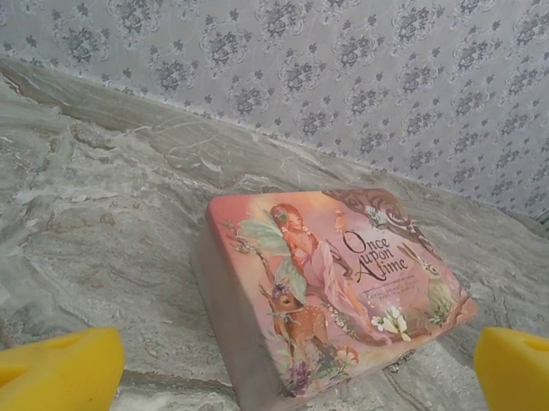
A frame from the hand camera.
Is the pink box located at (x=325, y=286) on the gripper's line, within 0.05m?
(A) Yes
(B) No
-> (B)
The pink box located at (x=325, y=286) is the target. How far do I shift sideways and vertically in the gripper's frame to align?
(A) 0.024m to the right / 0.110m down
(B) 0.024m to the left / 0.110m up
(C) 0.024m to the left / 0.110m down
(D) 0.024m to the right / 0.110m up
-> (A)
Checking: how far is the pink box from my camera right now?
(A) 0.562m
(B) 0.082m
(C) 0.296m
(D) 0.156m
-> (C)
